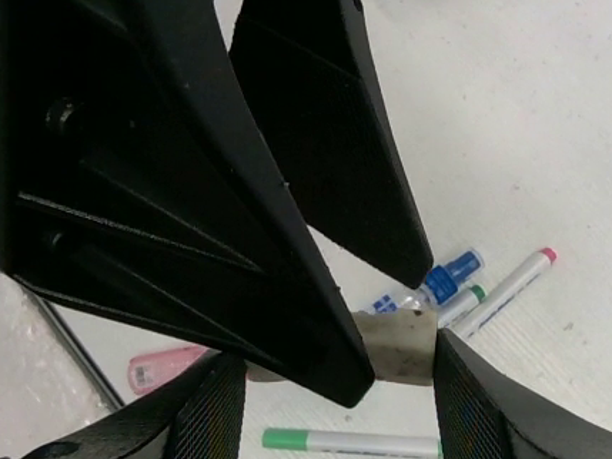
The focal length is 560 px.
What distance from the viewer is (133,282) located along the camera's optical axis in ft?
0.381

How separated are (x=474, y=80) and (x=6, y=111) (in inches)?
14.53

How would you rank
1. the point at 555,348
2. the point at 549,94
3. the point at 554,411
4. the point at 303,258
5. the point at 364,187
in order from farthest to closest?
the point at 549,94
the point at 555,348
the point at 364,187
the point at 303,258
the point at 554,411

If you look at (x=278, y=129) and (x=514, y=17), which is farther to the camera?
(x=514, y=17)

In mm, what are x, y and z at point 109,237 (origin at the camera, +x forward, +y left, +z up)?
(114, 39, -2)

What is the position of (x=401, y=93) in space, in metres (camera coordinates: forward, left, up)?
(0.415, -0.071, 0.100)

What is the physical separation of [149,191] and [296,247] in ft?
0.094

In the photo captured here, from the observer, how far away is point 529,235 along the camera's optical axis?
1.237ft

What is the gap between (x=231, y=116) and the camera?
0.314 feet

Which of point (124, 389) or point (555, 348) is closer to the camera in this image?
point (555, 348)

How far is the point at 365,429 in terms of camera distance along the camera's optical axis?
36.7 cm

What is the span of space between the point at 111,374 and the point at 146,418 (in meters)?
0.344

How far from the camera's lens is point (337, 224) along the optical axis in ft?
0.571

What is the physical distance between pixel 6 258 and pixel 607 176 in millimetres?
379

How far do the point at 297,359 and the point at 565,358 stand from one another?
29.9 centimetres

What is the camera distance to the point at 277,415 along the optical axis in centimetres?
37.8

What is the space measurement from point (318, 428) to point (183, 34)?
331 mm

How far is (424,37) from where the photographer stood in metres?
0.421

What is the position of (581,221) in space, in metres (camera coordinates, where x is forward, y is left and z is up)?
(0.373, -0.190, 0.006)

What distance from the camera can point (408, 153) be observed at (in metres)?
0.404

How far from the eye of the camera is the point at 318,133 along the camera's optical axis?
6.29 inches

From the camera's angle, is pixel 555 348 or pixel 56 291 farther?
pixel 555 348

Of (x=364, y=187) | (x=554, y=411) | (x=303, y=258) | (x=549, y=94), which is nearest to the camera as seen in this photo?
(x=554, y=411)
